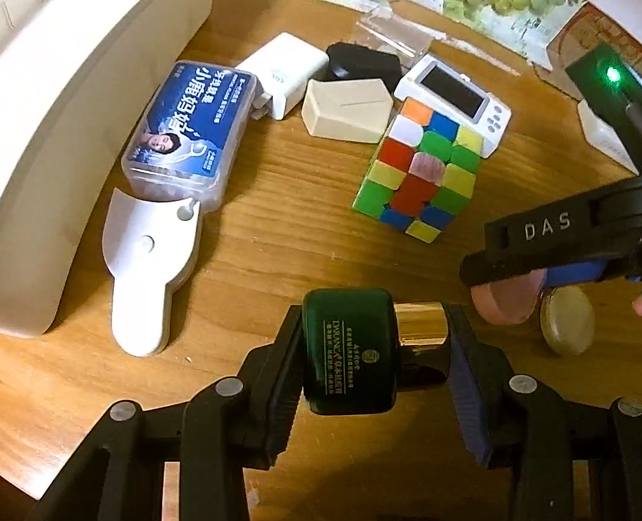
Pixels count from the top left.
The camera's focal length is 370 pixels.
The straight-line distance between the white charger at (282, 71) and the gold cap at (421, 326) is 192mm.
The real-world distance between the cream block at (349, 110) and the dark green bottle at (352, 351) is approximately 174mm.
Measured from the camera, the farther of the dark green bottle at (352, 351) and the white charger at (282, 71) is the white charger.
